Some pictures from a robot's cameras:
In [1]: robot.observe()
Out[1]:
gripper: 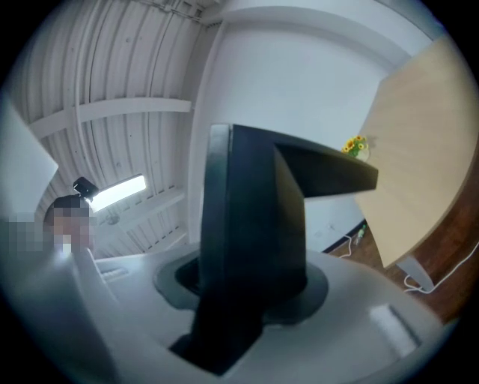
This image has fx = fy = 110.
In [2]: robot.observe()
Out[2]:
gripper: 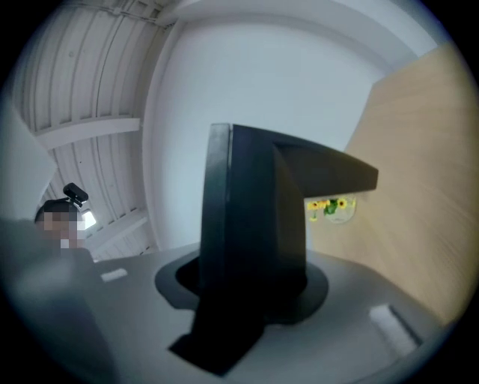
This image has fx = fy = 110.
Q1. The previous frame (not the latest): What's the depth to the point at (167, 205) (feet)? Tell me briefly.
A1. 6ft from the camera.

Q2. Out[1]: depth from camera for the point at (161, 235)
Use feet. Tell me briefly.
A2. Around 9ft.

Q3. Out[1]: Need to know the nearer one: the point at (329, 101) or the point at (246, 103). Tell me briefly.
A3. The point at (329, 101), by the look of it.

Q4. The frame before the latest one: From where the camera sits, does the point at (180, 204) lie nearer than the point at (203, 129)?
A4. No.

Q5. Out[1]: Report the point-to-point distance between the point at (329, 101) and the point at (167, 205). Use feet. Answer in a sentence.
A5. They're about 9ft apart.

